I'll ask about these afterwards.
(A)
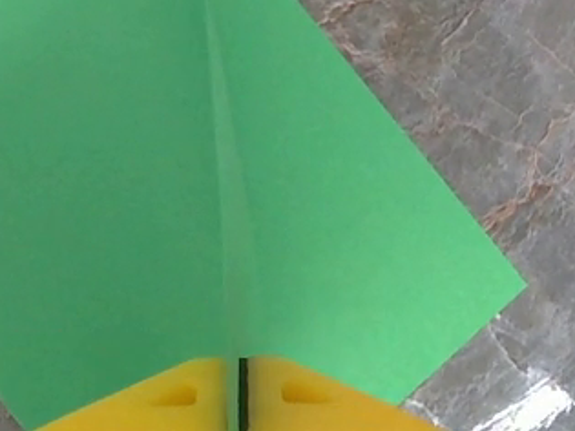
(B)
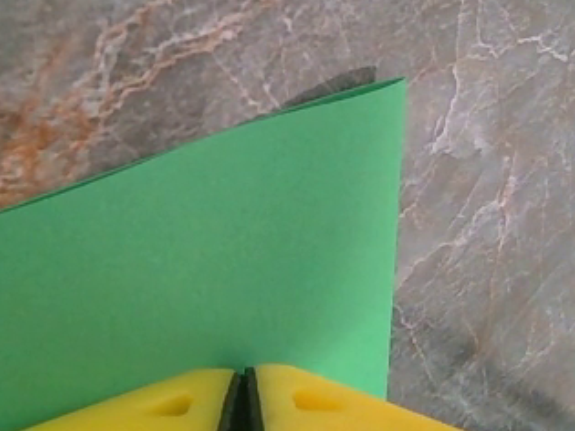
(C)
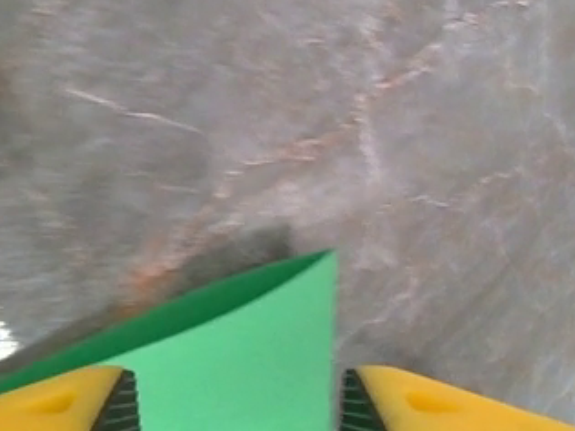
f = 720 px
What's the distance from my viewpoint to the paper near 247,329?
6.1 inches
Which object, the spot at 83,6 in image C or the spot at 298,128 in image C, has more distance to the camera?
the spot at 298,128 in image C
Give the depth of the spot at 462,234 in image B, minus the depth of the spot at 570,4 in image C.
-3.2 inches
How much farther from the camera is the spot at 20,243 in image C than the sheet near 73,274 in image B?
1.9 inches
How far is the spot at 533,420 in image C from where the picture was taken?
3.1 inches
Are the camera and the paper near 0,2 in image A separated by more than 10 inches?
no
